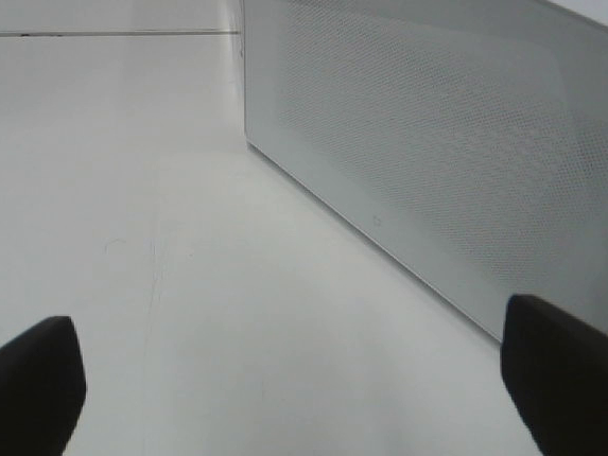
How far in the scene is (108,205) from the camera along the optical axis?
1.586ft

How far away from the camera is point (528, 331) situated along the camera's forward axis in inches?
4.37

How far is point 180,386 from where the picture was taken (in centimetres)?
37.7

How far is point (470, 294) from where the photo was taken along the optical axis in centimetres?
40.5

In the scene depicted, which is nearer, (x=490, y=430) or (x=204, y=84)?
(x=490, y=430)

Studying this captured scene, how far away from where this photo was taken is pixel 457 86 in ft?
1.014

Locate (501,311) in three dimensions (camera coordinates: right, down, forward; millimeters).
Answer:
(143, 60, 387)

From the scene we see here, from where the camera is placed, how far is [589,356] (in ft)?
0.304

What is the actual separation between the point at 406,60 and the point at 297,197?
0.206 meters

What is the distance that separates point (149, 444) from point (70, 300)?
0.136 m

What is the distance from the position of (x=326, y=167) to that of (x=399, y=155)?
0.093m

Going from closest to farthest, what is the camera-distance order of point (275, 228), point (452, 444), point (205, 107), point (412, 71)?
point (412, 71)
point (452, 444)
point (275, 228)
point (205, 107)

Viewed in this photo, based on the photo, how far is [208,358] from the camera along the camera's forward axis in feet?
1.287

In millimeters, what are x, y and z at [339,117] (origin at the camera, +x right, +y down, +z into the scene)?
(27, -87, 408)

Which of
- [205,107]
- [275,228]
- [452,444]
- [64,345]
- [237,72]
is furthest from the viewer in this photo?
[237,72]

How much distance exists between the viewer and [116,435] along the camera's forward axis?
1.157ft

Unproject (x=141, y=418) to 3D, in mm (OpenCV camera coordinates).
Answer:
(-111, 130, 361)

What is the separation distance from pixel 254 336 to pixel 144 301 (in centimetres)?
9.3

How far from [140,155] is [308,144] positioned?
0.183 meters

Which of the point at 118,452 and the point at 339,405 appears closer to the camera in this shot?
the point at 118,452

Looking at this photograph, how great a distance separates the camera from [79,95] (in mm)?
586

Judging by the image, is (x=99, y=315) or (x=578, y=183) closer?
(x=578, y=183)

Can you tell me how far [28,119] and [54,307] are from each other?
249 millimetres
